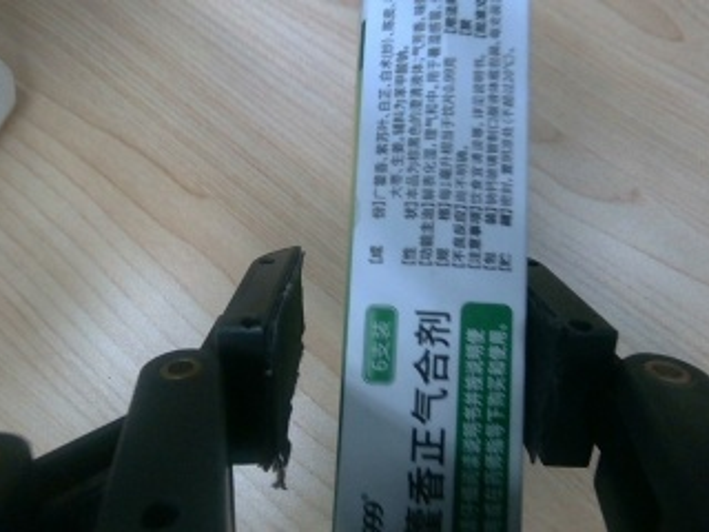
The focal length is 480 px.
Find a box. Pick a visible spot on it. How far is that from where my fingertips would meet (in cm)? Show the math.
Where the fingertips would meet: at (382, 302), depth: about 11.2 cm
Box: at (428, 477), depth: about 7.0 cm
Forward = object depth - fingertip depth = 7.0 - 11.2 = -4.2 cm
Right of the fingertips: about 0.3 cm
Down from the fingertips: about 2.3 cm
Straight-line distance = sqrt(forward^2 + right^2 + down^2) = sqrt((-4.2)^2 + 0.3^2 + 2.3^2) = 4.8 cm
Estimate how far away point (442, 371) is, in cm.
7.2
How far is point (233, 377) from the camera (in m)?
0.075
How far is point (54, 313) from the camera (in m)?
0.167
